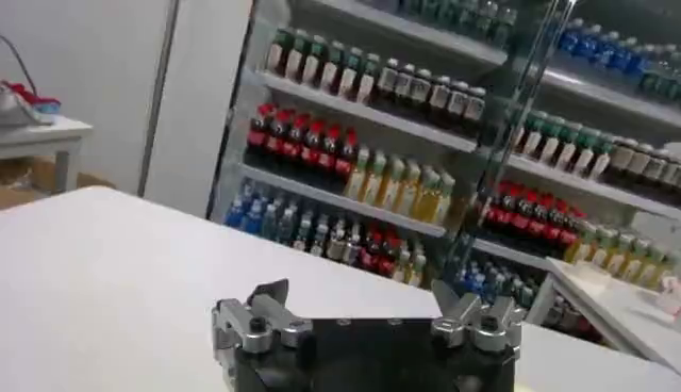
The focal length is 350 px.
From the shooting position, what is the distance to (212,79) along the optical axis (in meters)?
1.883

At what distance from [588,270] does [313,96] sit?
3.658 feet

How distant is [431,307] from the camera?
0.613 meters

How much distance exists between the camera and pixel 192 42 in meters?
1.848

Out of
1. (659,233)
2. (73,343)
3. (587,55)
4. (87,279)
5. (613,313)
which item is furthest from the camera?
(659,233)

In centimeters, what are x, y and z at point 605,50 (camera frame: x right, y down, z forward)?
(100.2, -56.7, 132.0)

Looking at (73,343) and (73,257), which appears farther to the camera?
(73,257)

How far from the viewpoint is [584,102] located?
1435 millimetres

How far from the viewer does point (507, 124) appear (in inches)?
47.99

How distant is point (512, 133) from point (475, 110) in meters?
0.195

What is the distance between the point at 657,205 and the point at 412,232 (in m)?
0.963

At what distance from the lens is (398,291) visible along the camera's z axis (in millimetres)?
630

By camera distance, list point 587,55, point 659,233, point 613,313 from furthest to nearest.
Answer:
point 659,233 > point 587,55 > point 613,313

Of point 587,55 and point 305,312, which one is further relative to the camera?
point 587,55

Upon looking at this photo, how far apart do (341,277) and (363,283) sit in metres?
0.041

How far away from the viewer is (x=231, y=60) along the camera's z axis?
1863 millimetres

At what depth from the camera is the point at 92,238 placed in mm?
493

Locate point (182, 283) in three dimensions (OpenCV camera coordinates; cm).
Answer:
(-20.9, 11.0, 46.0)

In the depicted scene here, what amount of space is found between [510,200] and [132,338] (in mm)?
1387

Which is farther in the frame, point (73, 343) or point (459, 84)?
point (459, 84)

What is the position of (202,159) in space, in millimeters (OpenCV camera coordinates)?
(-784, -233, 1978)

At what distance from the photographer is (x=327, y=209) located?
1605 mm

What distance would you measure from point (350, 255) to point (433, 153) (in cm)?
64.5
